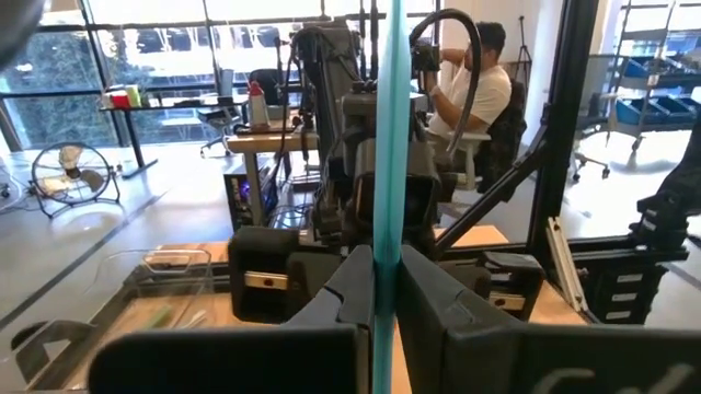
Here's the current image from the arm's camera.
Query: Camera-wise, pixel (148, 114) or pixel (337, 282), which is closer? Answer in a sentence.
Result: Measured from the camera, the closer of pixel (148, 114) and pixel (337, 282) is pixel (337, 282).
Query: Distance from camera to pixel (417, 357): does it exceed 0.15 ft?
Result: Yes.
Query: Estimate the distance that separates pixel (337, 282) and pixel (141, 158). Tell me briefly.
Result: Straight-line distance, pixel (337, 282) to pixel (141, 158): 15 ft.
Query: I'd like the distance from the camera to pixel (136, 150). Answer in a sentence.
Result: The depth at pixel (136, 150) is 13 ft.
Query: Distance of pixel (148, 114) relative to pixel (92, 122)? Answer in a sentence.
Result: Pixel (92, 122) and pixel (148, 114) sit about 2 ft from each other.
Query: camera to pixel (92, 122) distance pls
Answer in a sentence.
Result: Pixel (92, 122) is at a depth of 14 ft.
